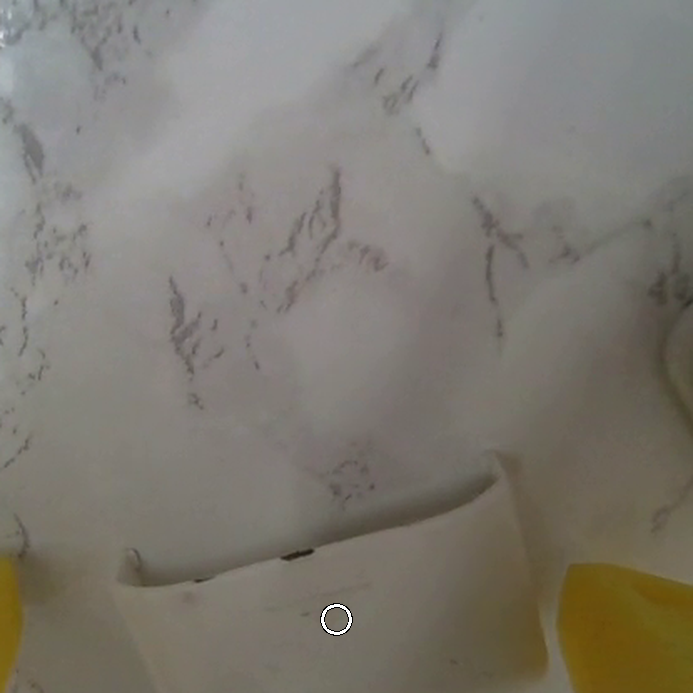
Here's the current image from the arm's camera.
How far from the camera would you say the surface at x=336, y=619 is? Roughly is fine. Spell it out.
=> Nine centimetres
